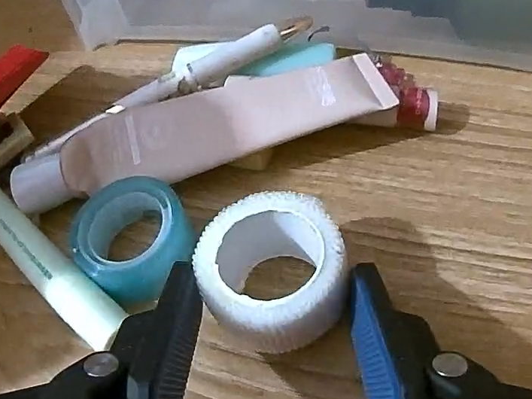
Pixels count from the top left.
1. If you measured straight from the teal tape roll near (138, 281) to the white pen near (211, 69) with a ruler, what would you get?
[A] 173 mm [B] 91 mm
B
